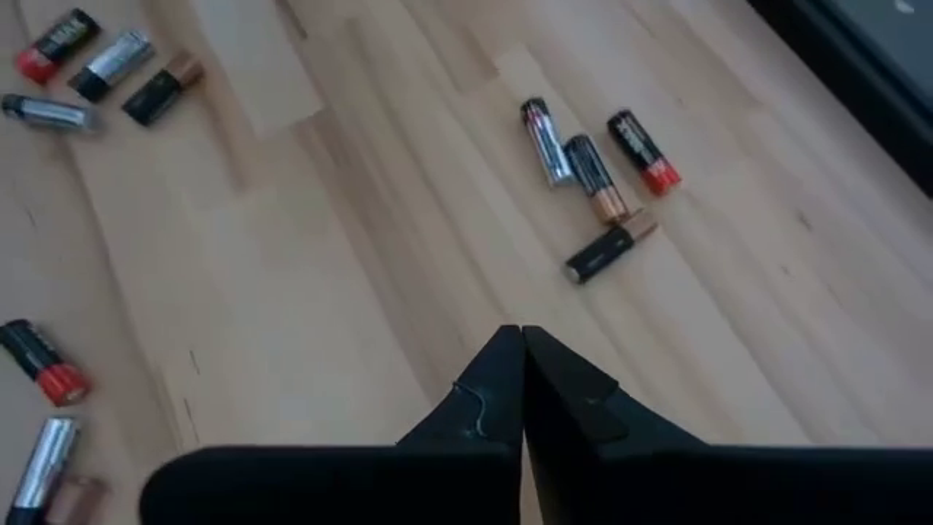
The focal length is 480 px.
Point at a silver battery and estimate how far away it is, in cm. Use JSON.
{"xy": [535, 115], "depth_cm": 24.8}
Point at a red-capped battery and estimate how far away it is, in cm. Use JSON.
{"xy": [633, 139], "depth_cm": 24.3}
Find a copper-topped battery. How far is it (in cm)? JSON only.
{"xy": [610, 209], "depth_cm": 23.4}
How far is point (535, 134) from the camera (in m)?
0.248
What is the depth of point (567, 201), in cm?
24.7
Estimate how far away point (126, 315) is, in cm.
23.4
